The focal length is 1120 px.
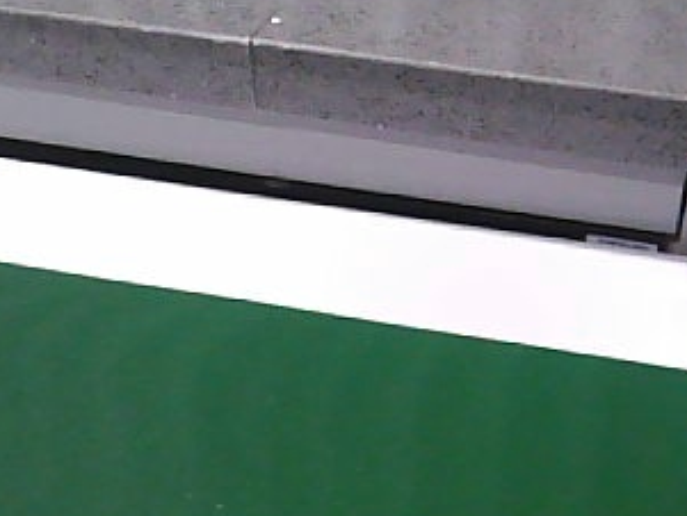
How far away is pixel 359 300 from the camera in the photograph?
0.562 metres

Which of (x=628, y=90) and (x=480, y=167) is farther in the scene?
(x=480, y=167)

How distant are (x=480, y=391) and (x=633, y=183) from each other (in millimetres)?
227

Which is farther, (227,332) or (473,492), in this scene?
(227,332)

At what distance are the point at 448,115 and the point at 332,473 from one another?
0.255 metres

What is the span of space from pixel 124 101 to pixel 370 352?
0.936 feet

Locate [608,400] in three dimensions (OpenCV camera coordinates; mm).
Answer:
(93, 50, 388)

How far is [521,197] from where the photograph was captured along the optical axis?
1.982 ft

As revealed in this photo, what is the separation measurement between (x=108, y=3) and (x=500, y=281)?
0.259m

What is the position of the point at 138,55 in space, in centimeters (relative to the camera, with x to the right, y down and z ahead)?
(-10.6, -10.4, 61.0)

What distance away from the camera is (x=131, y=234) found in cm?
61.7

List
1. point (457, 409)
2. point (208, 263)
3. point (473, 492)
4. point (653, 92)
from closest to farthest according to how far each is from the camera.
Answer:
1. point (473, 492)
2. point (457, 409)
3. point (653, 92)
4. point (208, 263)

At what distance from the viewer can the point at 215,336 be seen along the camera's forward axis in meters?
0.428

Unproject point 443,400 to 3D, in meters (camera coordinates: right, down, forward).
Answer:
(0.035, 0.050, 0.392)

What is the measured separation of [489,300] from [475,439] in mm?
189

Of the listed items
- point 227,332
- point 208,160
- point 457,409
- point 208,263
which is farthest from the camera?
point 208,160

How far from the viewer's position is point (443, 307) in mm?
553

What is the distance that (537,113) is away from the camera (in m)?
0.553

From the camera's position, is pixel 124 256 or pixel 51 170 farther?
pixel 51 170

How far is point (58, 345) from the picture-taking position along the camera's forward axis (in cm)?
42.6

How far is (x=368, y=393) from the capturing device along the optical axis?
15.64 inches

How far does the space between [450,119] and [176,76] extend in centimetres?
14.8

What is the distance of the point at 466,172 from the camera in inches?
23.81
